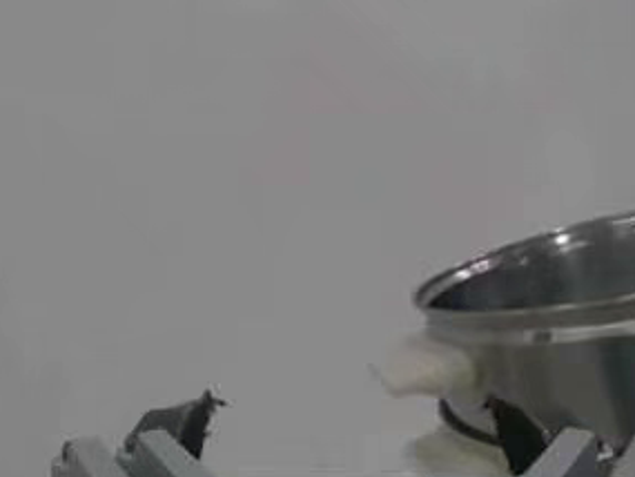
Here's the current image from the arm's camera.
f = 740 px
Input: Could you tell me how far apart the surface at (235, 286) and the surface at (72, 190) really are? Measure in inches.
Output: roughly 6.9 inches
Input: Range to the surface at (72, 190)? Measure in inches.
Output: roughly 26.3 inches
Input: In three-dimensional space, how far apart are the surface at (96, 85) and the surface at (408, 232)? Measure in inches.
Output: roughly 13.1 inches
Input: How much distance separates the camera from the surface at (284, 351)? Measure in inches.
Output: roughly 28.5 inches
